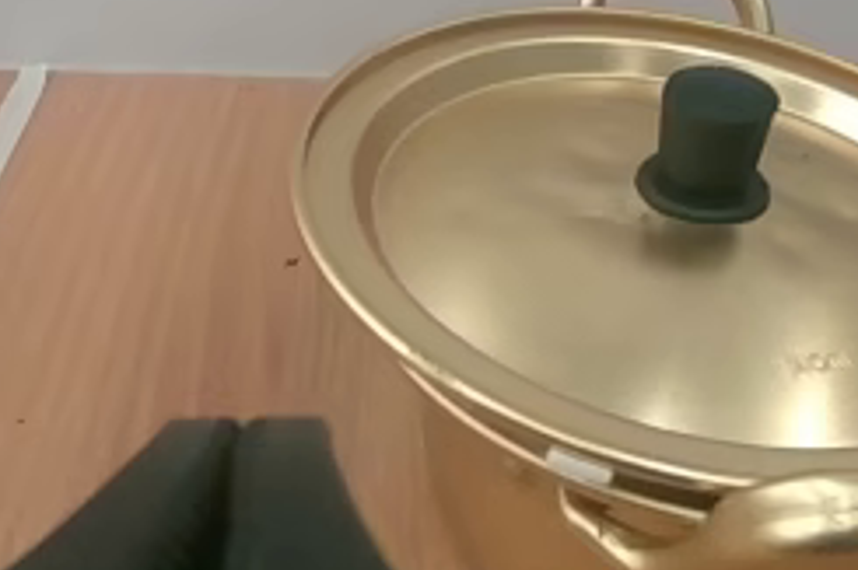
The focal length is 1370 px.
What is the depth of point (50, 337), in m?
0.366
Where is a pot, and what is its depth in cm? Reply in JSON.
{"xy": [779, 368], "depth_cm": 24.7}
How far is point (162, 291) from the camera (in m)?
0.386
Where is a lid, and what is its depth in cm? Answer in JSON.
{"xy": [677, 246], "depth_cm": 27.5}
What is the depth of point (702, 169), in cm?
27.7
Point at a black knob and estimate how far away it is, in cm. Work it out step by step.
Position in the image: (716, 113)
Edge pixels: (699, 222), (717, 66)
Span in pixels = √((717 - 699)² + (222 - 66)²) = 157 px
Real span ≈ 3.3 cm
Distance = focal length · real span / span in pixels = 1370 · 3.3 / 157 = 28.8 cm
